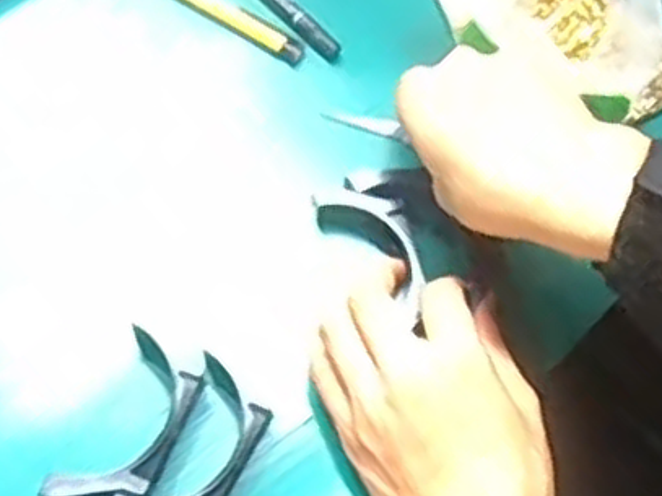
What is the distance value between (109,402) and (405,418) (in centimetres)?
13.4

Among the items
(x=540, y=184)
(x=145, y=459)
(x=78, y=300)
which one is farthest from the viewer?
(x=78, y=300)

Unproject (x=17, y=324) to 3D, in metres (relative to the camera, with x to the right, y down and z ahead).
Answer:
(-0.151, 0.037, 0.510)

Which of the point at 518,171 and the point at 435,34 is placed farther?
the point at 435,34

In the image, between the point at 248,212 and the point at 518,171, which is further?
the point at 248,212

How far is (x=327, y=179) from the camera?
0.54 metres

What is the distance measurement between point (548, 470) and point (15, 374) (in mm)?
249

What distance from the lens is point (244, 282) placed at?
53.0cm

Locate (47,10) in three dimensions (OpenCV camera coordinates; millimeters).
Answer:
(-150, -126, 563)

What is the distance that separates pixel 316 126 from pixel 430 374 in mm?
171

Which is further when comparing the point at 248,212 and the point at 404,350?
the point at 248,212

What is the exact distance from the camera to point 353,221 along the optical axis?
0.51 meters

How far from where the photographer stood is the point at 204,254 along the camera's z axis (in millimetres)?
536

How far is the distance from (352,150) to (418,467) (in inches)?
7.24

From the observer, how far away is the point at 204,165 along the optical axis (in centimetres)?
54.9

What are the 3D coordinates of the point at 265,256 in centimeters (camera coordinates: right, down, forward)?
(-3.3, 0.4, 53.3)

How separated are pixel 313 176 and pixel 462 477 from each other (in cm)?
19.2

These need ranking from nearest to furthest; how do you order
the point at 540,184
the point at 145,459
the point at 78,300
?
1. the point at 540,184
2. the point at 145,459
3. the point at 78,300

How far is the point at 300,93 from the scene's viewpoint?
21.70 inches

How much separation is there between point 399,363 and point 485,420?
0.142ft

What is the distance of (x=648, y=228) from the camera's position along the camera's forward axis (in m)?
0.38

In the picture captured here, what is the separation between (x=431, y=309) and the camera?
17.81 inches

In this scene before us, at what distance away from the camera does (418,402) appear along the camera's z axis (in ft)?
1.40
